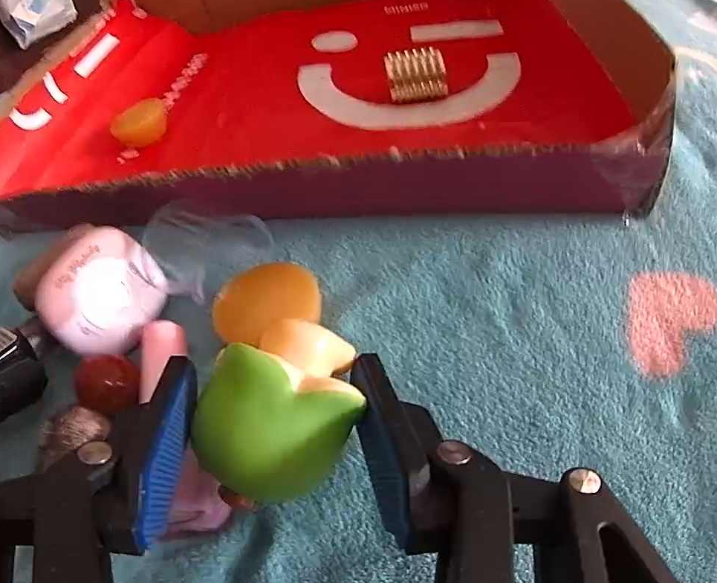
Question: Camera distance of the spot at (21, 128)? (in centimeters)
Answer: 23.3 centimeters.

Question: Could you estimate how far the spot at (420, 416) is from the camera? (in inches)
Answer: 3.7 inches.

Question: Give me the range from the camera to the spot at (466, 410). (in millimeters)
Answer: 135 millimeters.

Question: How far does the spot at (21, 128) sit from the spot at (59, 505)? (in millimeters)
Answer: 292 millimeters.

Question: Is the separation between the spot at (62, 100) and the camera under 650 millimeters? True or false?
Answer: True.

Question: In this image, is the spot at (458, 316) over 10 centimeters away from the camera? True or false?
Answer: True.

